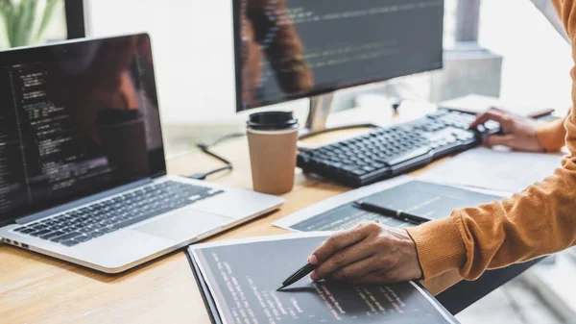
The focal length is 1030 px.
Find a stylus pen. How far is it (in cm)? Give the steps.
Location: (391, 212)
Opposite edges: (354, 203), (429, 220)
Size in the image = sqrt((429 - 354)^2 + (220 - 203)^2) = 77 px
Actual size ≈ 10.5 cm
Depth = focal length * actual size / size in the image = 1030 * 10.5 / 77 = 140.5 cm
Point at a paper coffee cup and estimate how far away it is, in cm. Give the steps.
Location: (273, 151)
Opposite edges: (272, 112), (274, 193)
Size in the image = sqrt((274 - 272)^2 + (193 - 112)^2) = 81 px
Actual size ≈ 11.9 cm
Depth = focal length * actual size / size in the image = 1030 * 11.9 / 81 = 151.3 cm
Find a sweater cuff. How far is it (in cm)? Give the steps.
Location: (439, 246)
Opposite edges: (435, 220), (443, 272)
Size in the image = sqrt((443 - 435)^2 + (272 - 220)^2) = 53 px
Actual size ≈ 6.4 cm
Depth = focal length * actual size / size in the image = 1030 * 6.4 / 53 = 124.4 cm
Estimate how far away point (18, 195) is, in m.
1.383
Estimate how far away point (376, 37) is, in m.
1.824
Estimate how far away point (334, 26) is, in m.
1.747
